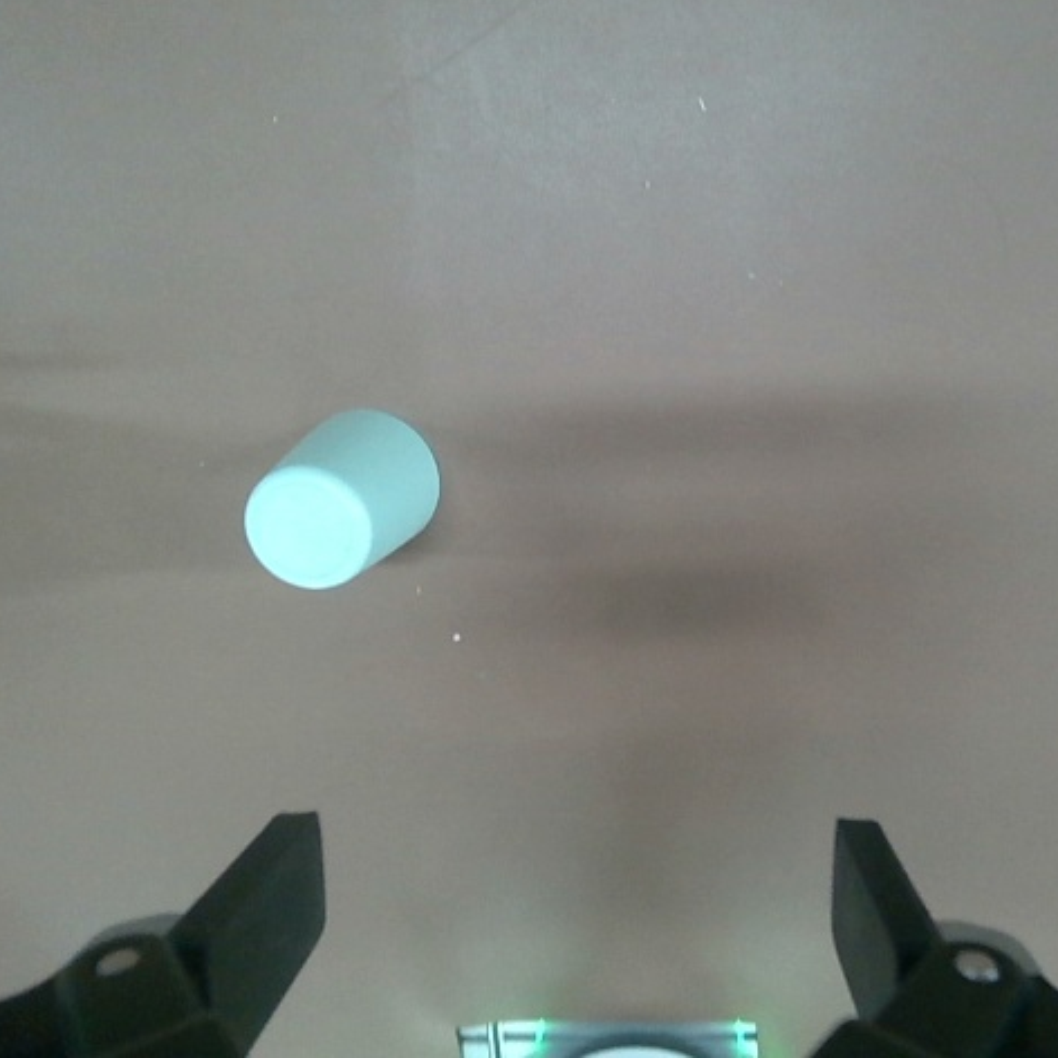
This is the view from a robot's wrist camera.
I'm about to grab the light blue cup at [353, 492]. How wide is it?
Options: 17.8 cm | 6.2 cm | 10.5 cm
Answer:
6.2 cm
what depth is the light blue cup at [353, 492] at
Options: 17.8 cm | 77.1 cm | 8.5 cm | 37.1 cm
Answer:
37.1 cm
